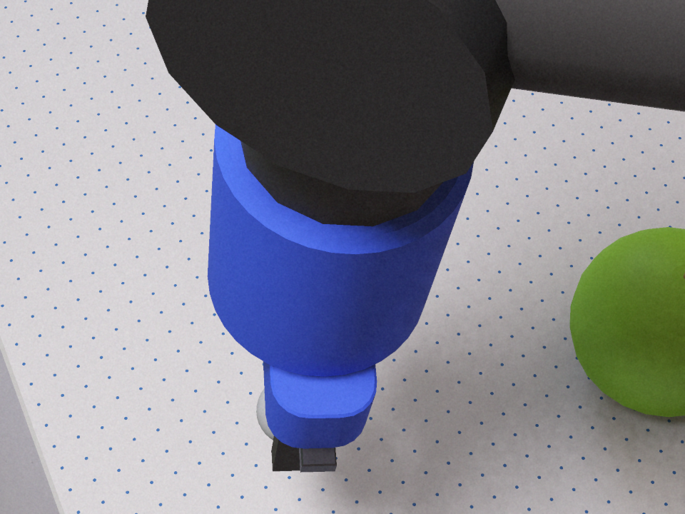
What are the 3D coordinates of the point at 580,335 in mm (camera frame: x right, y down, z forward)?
(101, 33, 566)

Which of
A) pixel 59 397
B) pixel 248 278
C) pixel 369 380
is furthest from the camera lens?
pixel 59 397

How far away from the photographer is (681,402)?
21.75 inches

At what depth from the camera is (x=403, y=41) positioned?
0.768 ft

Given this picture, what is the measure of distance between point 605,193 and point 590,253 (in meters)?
0.037

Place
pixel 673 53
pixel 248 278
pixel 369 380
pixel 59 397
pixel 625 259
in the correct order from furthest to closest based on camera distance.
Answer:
pixel 59 397, pixel 625 259, pixel 369 380, pixel 248 278, pixel 673 53

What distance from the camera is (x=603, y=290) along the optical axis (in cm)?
55.6

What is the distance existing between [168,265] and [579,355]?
19.7cm

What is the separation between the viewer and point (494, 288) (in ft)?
2.064

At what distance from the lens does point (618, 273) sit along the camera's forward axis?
0.555 m

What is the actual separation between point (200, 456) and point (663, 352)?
20.2 centimetres

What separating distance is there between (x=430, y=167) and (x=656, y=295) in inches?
11.99

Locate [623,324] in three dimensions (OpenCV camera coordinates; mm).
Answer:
(115, 28, 547)

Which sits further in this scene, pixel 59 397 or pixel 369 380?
pixel 59 397

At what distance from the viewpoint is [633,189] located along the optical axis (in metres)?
0.660

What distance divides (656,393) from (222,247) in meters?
0.264

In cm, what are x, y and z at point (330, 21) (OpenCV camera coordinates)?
(-0.2, -4.2, 23.7)

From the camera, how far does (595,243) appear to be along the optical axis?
643 mm

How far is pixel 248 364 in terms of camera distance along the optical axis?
1.988ft

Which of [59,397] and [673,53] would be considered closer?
[673,53]

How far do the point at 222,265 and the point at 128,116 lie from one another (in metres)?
0.338

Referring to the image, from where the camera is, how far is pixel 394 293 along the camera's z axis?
34.4 cm
